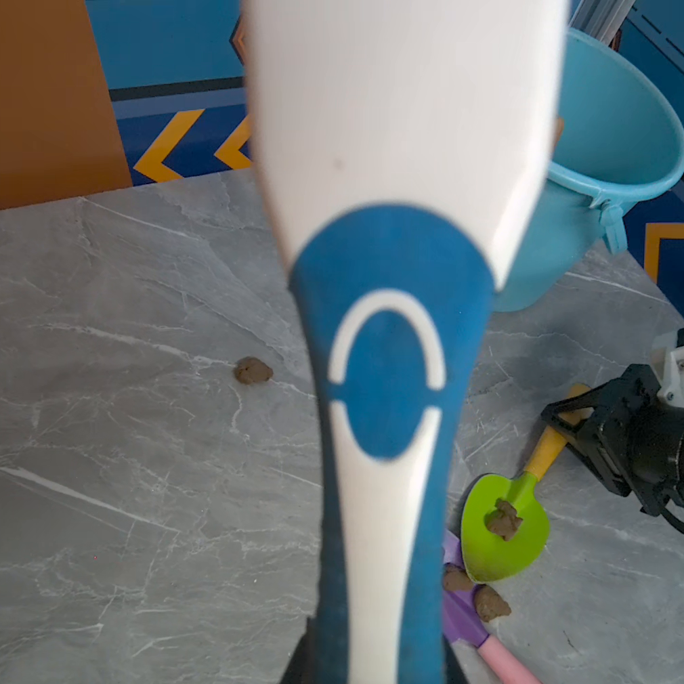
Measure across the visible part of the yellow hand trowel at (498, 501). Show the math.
Actual size ≈ 6.8 cm
Opposite edges: (468, 495), (544, 510)
Size in pixels = √((544 − 468)² + (510 − 495)²) = 77 px
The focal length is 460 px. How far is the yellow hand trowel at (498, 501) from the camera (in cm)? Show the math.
Depth = focal length × actual size / size in pixels = 460 × 6.8 / 77 = 40.6 cm
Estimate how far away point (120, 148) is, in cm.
43.7
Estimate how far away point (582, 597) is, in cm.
38.7
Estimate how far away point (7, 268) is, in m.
0.39
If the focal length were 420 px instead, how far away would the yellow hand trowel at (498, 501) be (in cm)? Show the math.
Depth = focal length × actual size / size in pixels = 420 × 6.8 / 77 = 37.1 cm
